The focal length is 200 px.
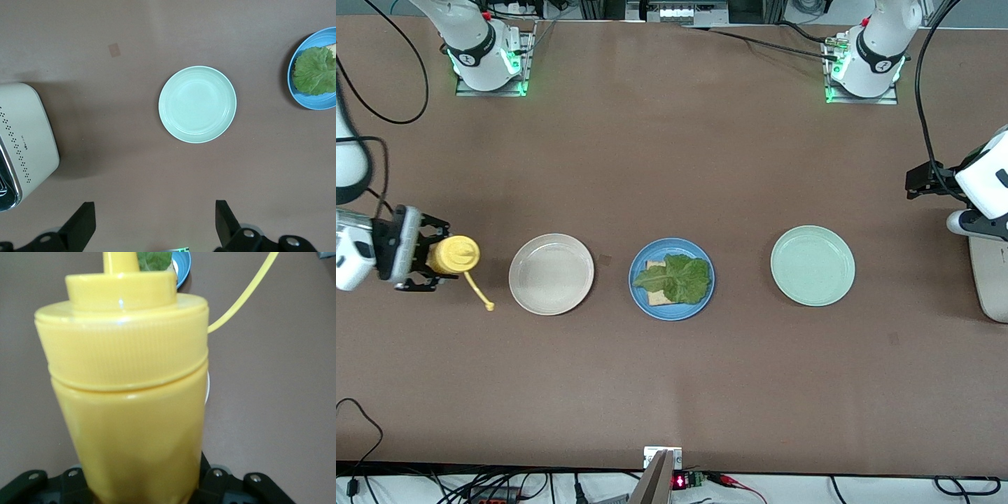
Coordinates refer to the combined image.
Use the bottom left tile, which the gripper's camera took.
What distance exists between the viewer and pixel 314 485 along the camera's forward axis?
303mm

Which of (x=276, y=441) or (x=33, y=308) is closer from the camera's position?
(x=276, y=441)

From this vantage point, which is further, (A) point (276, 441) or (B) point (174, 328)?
(A) point (276, 441)

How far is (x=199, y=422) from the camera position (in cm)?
18.2

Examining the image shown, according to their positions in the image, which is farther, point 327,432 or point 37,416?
point 37,416

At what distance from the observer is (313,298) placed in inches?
15.98

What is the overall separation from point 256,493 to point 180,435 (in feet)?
0.168

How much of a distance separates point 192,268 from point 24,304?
1.407ft

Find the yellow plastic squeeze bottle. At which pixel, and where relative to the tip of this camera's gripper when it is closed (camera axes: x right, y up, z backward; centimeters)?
[128,394], offset (-0.2, 5.5, 9.8)

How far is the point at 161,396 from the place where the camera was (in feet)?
0.225

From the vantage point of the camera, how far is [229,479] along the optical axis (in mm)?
111

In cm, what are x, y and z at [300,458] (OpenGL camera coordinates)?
(20.7, -12.7, -31.7)

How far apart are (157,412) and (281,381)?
35.5 centimetres

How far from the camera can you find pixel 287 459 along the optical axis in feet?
1.047

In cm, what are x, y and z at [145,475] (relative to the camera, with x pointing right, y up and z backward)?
(-1.0, -4.0, -8.3)

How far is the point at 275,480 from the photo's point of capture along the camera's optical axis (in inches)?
12.30

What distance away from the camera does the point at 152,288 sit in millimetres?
64

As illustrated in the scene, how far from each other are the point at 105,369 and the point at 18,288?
0.648m
